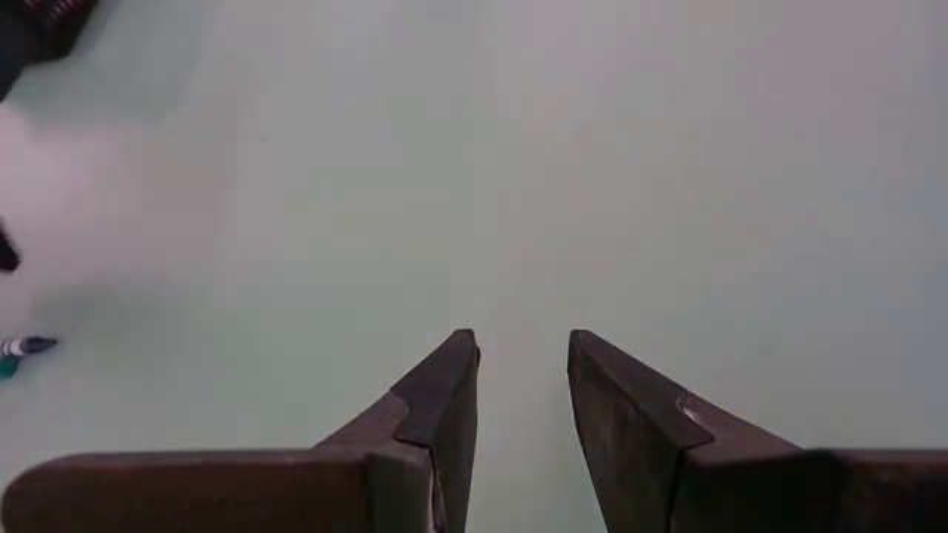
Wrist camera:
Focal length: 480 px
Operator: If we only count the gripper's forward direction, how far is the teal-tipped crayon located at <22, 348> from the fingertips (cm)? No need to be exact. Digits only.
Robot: 11
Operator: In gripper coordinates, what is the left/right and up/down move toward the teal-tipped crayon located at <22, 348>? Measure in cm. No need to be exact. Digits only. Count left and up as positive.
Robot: [23, -6]
